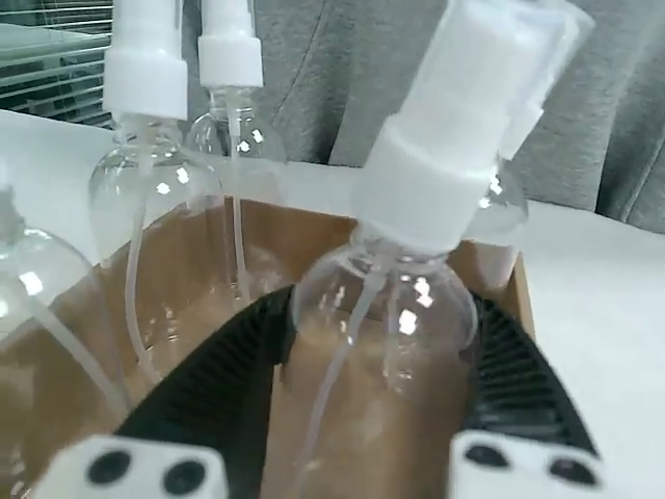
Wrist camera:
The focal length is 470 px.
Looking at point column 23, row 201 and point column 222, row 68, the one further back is point column 23, row 201.
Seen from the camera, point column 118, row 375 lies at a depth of 184 millimeters.
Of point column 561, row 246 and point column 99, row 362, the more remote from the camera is point column 561, row 246.
